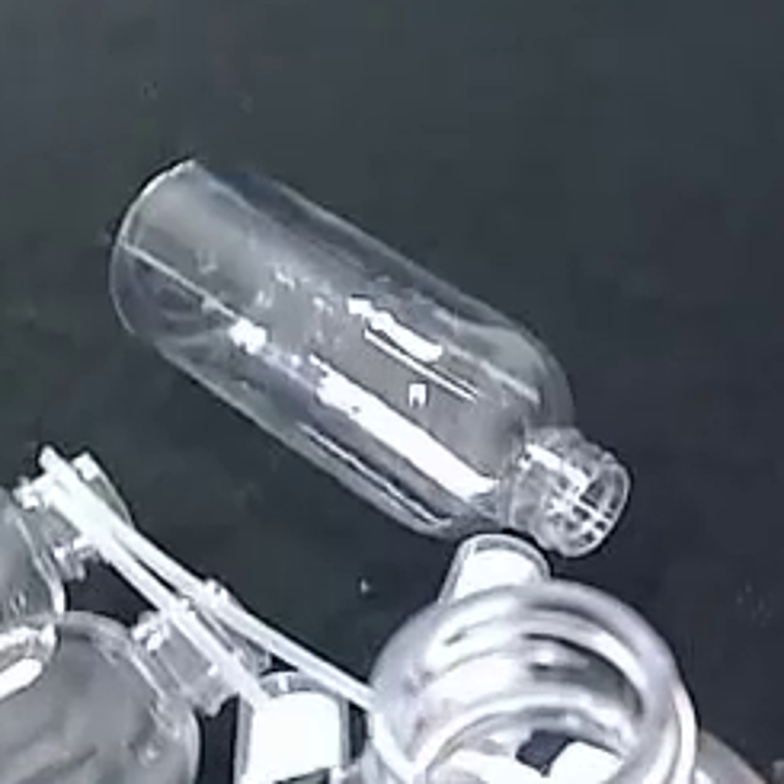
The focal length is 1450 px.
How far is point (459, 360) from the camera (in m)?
0.25
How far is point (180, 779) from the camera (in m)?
0.23
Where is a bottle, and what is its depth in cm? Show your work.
Pixel: (331, 337)
Edge pixels: (310, 458), (431, 277)
Size in pixels = √((431 − 310)² + (458 − 277)²) = 218 px
Actual size ≈ 3.9 cm
Distance = focal length × actual size ÷ size in pixels = 1450 × 3.9 ÷ 218 = 25.9 cm
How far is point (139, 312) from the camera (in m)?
0.28
